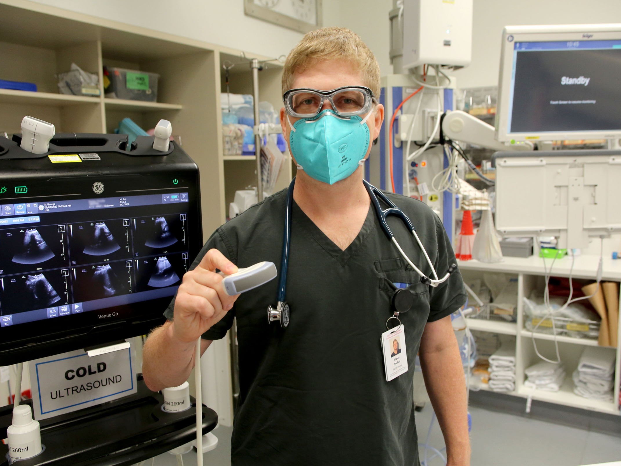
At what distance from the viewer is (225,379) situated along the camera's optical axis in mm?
2865

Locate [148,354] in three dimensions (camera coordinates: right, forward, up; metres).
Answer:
(-0.35, 1.02, -0.26)

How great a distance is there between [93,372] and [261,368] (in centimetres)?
39

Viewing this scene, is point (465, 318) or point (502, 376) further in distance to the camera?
point (502, 376)

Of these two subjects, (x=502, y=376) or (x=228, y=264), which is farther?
(x=502, y=376)

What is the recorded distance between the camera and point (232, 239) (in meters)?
1.11

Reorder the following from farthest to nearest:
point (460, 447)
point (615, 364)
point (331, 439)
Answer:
point (615, 364)
point (460, 447)
point (331, 439)

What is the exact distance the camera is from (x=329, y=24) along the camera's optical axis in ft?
14.2

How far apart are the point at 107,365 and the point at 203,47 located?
201cm

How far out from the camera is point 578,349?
3.32 meters

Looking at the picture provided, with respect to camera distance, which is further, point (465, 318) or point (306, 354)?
point (465, 318)

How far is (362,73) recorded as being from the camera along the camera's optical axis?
3.67 ft

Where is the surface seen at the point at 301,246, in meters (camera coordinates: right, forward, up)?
(-0.02, 1.11, -0.03)

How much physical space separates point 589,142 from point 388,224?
2.82 metres

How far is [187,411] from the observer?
1.11 metres

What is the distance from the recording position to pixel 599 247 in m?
3.33

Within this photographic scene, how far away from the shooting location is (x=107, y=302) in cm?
106

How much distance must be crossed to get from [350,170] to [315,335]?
389 millimetres

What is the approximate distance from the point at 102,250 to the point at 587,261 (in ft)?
9.90

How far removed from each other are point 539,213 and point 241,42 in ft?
7.83

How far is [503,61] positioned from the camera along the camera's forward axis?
1.70 meters

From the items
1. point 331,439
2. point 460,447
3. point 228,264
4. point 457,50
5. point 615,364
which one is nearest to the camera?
point 228,264

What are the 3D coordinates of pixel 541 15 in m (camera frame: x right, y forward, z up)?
(1.78, 3.68, 1.67)
